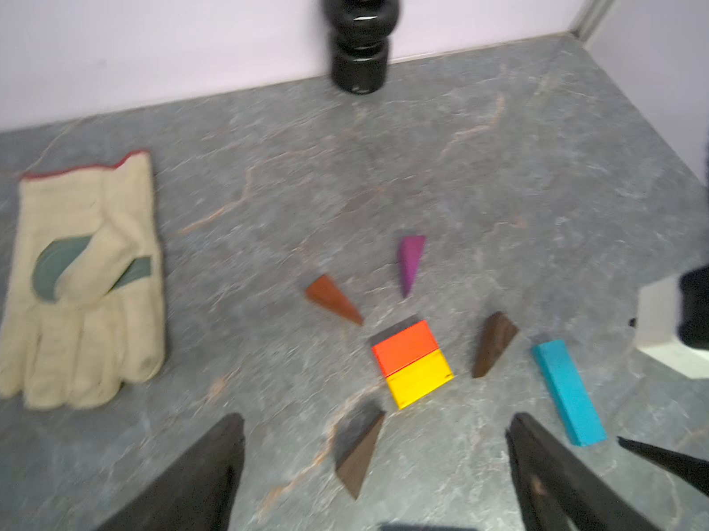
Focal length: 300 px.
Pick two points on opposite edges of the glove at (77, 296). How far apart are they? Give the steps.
Physical size: about 24.2 cm
Opposite edges: (77, 168), (77, 407)
Apparent size = 407 - 168 = 239 px
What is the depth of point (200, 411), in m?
0.270
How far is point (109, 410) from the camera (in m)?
0.265
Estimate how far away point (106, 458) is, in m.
0.251
